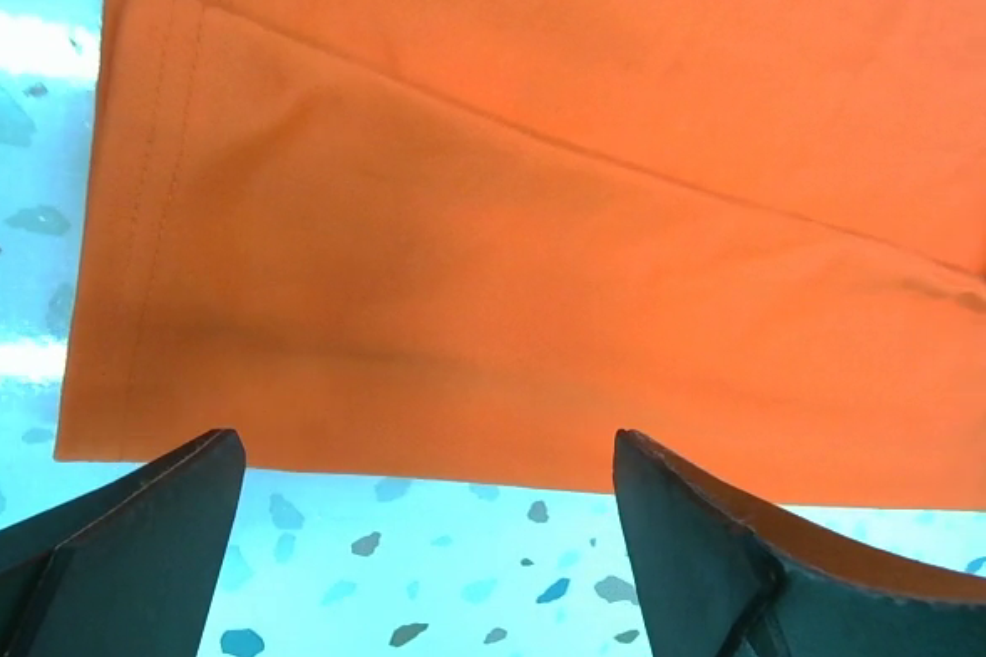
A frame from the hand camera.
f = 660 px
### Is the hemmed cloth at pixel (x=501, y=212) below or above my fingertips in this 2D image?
Above.

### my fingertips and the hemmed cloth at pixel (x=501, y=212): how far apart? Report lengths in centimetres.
~8.9 centimetres.

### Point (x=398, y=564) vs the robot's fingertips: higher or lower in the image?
Lower.

